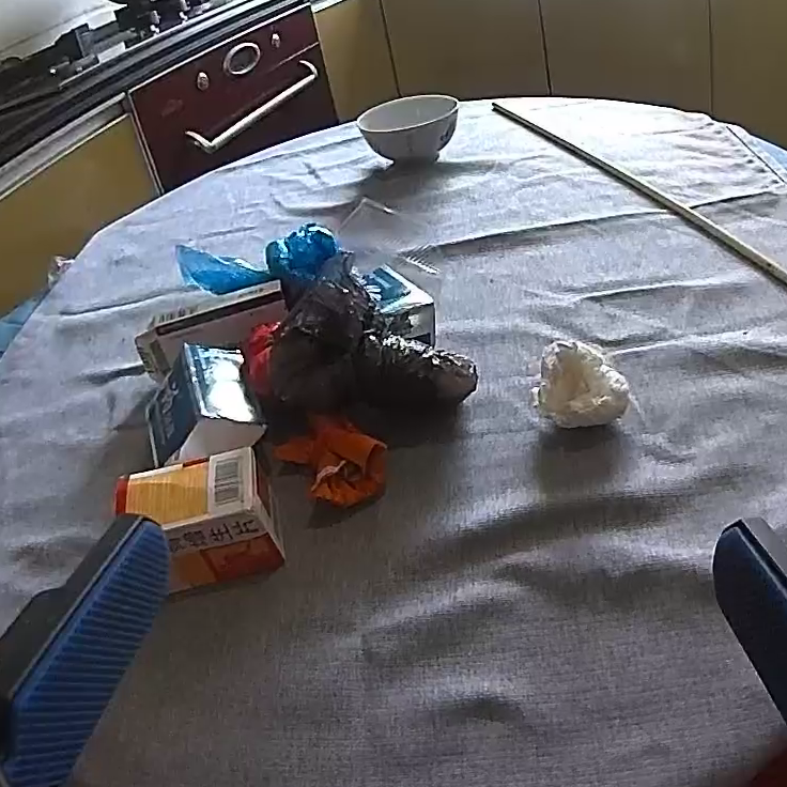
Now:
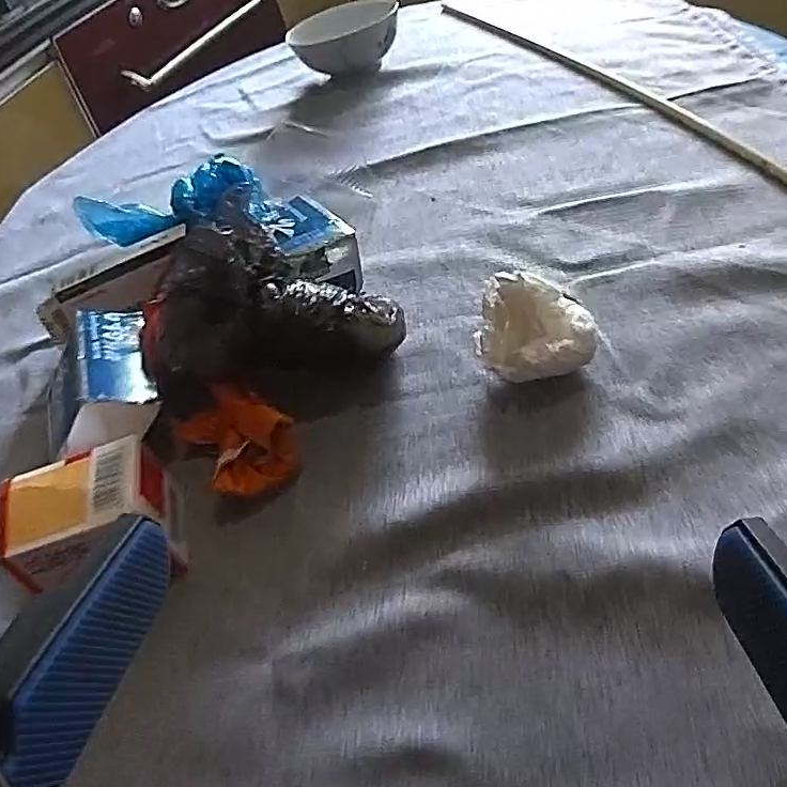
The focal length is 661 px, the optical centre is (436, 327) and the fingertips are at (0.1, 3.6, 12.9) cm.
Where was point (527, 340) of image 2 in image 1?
[575, 396]
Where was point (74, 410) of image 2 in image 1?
[189, 423]
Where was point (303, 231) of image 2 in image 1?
[388, 296]
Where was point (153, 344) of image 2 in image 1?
[260, 377]
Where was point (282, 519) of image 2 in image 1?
[369, 525]
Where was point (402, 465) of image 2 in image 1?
[470, 488]
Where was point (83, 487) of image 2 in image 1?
[204, 485]
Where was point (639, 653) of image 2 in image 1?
[658, 631]
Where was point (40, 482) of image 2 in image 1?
[158, 480]
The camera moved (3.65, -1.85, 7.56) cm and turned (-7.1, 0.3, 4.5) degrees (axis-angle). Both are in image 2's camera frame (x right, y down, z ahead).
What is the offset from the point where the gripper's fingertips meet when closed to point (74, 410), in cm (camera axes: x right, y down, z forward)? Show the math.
Match in image 1: (189, 423)
Lens distortion: too large to triangulate
Depth by eye ≈ 28.6 cm
Right of the camera ≈ -17.7 cm
Down from the camera ≈ 4.1 cm
Offset = (right, down, depth) - fingertips = (-17.7, 4.1, 28.6) - (0.1, 3.6, 12.9) = (-17.8, 0.5, 15.7) cm
If I closed now, would that point be between the fingertips? no
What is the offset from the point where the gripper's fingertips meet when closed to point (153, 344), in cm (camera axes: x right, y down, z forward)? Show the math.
Match in image 1: (260, 377)
Lens distortion: too large to triangulate
Depth by eye ≈ 32.2 cm
Right of the camera ≈ -14.8 cm
Down from the camera ≈ 0.9 cm
Offset = (right, down, depth) - fingertips = (-14.8, 0.9, 32.2) - (0.1, 3.6, 12.9) = (-14.9, -2.7, 19.3) cm
If I closed now, would that point be between the fingertips? no
